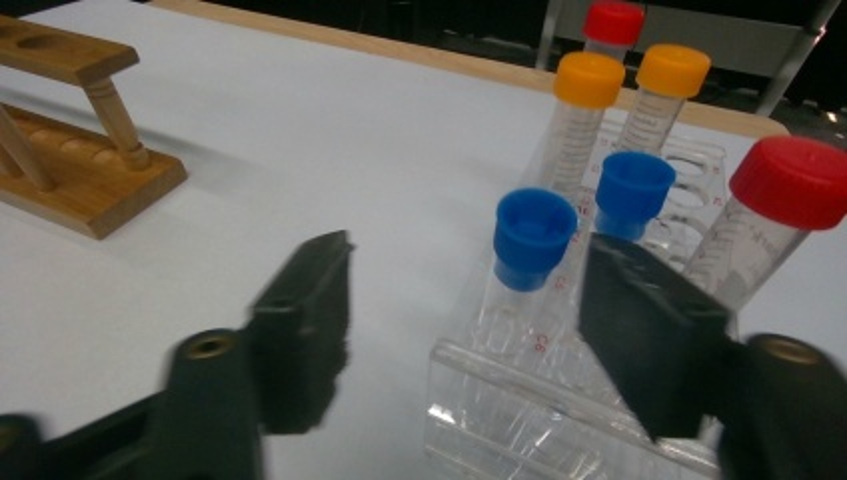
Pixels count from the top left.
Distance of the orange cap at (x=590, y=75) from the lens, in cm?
Roughly 13.4 cm
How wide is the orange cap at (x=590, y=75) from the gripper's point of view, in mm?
Roughly 19 mm
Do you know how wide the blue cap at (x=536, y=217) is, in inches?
Roughly 0.6 in
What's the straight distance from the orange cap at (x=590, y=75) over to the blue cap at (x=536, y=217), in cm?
Roughly 6.7 cm
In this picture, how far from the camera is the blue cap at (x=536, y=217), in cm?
Roughly 9.3 cm
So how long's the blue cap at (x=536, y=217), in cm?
Roughly 2.3 cm
